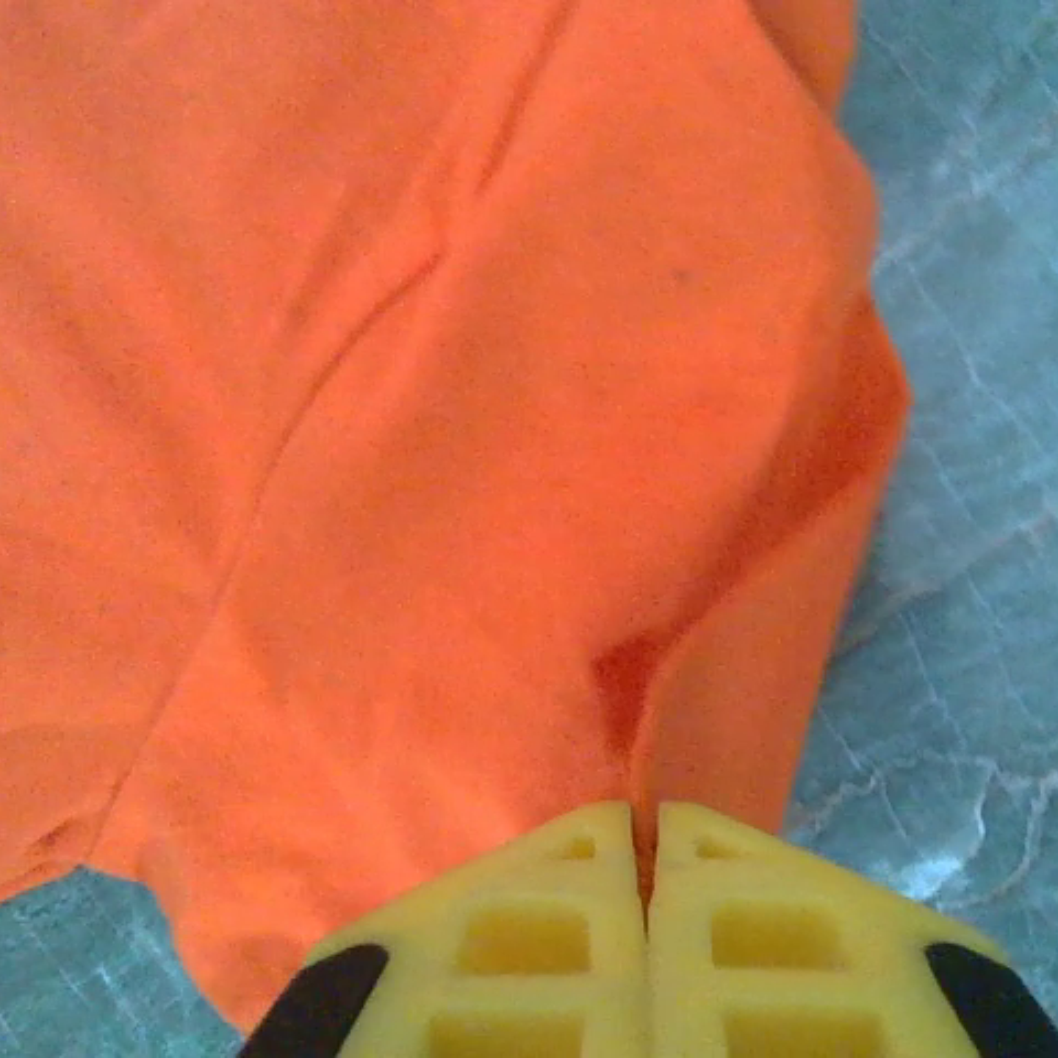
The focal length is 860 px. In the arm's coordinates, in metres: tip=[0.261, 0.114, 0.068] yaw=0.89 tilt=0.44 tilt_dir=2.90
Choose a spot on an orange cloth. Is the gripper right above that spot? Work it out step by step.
Orange cloth: pixel (424, 391)
Going straight down, the gripper lands at: (696, 752)
Offset right in the image ≈ -0.049 m
Offset up in the image ≈ 0.054 m
Image right, in the arm's axes = (cos(yaw), sin(yaw)) = (cos(0.89), sin(0.89)) = (0.629, 0.777)
Image up, in the arm's axes = (-sin(yaw), cos(yaw)) = (-0.777, 0.629)
Move = offset right × image right + offset up × image up = -0.049 × (0.629, 0.777) + 0.054 × (-0.777, 0.629) = (-0.073, -0.004) m
Goal = tip + move = (0.261, 0.114) + (-0.073, -0.004) = (0.188, 0.110) m
Length of the move = √((-0.073)² + (-0.004)²) = 0.073 m
Lined up (within 0.02 m)? 0.073 ≥ 0.02, so no
